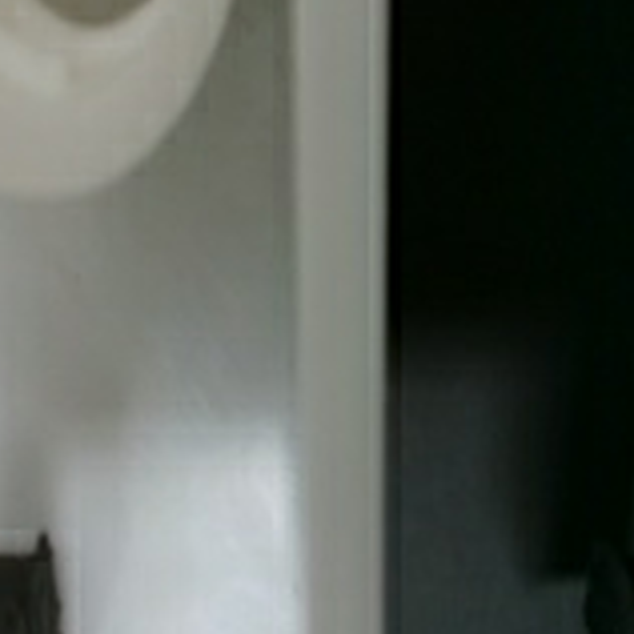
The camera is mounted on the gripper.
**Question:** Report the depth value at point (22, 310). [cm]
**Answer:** Roughly 7.9 cm from the viewpoint.

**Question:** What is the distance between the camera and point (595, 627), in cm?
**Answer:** That's 9.4 cm.

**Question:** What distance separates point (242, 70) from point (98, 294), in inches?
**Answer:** ~1.0 in

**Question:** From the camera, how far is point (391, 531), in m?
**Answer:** It's about 0.092 m away.

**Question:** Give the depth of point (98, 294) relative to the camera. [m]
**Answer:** 0.080 m or so.

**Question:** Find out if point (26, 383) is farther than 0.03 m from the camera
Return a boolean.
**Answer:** True

